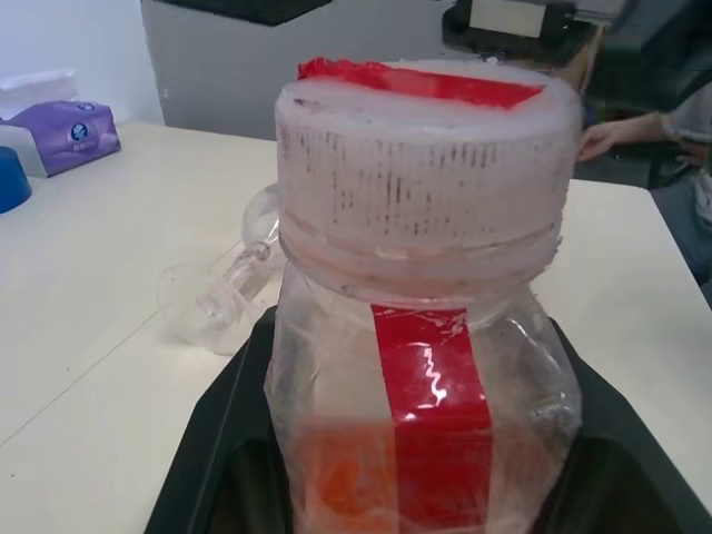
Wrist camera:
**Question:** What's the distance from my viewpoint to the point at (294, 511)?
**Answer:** 65 mm.

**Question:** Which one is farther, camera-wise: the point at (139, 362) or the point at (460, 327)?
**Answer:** The point at (139, 362).

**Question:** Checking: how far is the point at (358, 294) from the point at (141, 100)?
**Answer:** 842 mm.

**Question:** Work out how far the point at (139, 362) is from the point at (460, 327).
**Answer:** 269 mm.

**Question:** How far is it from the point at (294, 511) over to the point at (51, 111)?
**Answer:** 634 mm.

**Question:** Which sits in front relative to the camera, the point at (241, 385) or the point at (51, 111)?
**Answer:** The point at (241, 385).

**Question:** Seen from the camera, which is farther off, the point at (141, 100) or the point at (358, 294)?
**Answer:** The point at (141, 100).

